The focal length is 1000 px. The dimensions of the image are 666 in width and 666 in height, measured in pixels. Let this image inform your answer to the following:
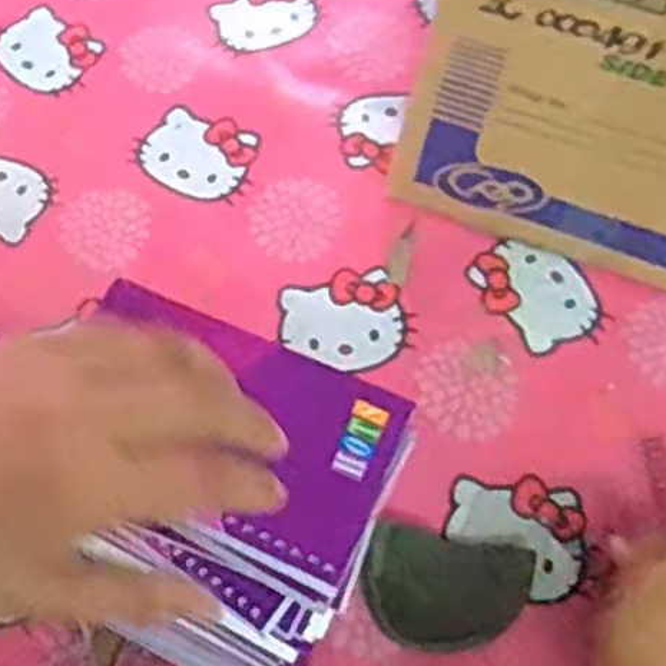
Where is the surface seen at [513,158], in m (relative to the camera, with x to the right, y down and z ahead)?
(0.105, -0.106, 0.638)

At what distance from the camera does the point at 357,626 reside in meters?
0.56

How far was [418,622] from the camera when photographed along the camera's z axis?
56.6 centimetres

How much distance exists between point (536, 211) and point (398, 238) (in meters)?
0.09

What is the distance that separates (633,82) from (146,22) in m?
0.38

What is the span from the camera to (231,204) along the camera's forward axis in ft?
2.29

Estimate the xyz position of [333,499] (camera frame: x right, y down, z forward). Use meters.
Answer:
(-0.002, 0.062, 0.378)

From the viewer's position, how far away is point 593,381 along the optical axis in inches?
25.91

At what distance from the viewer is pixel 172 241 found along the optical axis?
675 millimetres

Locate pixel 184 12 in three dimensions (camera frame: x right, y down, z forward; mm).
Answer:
(-118, -250, 773)

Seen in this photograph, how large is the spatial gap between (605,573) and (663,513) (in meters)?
0.06

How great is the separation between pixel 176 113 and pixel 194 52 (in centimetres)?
6.2

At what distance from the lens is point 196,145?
2.345ft

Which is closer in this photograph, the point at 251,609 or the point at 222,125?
the point at 251,609

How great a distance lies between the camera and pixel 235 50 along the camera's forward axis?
759 millimetres

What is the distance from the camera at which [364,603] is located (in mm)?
569

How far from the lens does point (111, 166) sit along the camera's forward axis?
0.69 m

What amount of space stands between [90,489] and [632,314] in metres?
0.48

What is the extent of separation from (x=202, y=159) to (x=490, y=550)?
1.078ft
